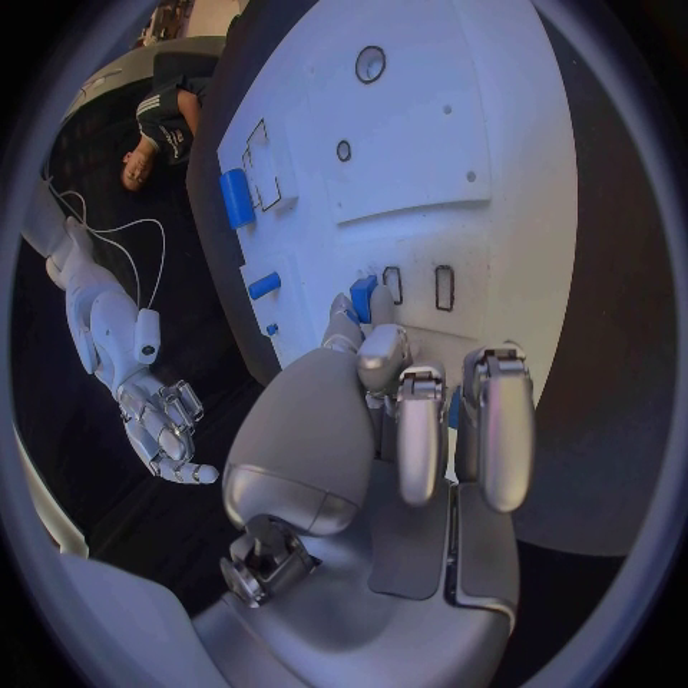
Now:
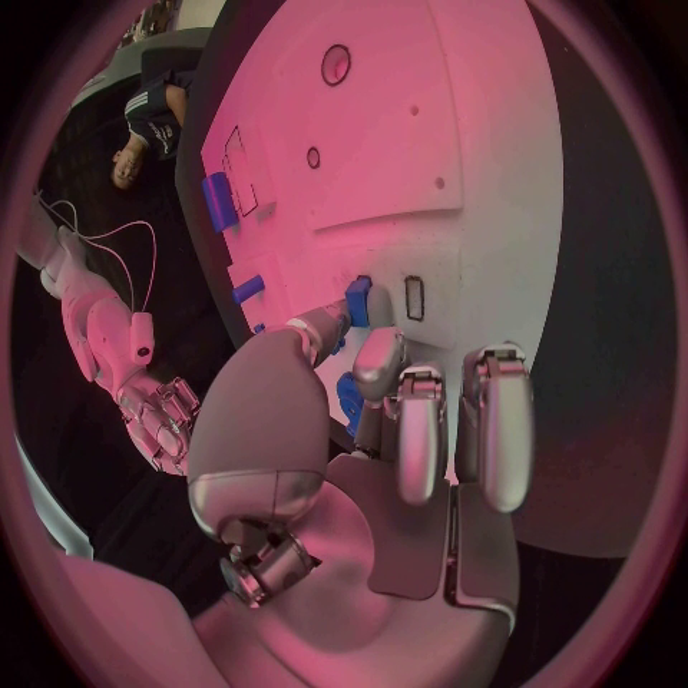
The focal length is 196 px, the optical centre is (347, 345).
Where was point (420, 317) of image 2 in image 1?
[449, 307]
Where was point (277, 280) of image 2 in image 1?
[294, 277]
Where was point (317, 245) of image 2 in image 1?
[342, 239]
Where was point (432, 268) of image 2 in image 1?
[462, 258]
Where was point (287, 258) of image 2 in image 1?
[308, 254]
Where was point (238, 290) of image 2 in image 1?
[251, 288]
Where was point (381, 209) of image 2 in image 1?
[414, 200]
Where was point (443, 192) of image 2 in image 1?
[474, 185]
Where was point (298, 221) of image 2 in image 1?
[323, 214]
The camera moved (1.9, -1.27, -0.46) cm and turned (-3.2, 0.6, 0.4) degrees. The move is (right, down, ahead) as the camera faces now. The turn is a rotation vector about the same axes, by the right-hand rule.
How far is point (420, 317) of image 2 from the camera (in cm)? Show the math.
In image 1: (449, 307)
Lens distortion: too large to triangulate
Depth: about 12.8 cm
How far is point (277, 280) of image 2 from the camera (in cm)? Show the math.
In image 1: (294, 277)
Lens distortion: too large to triangulate
Depth: about 21.2 cm
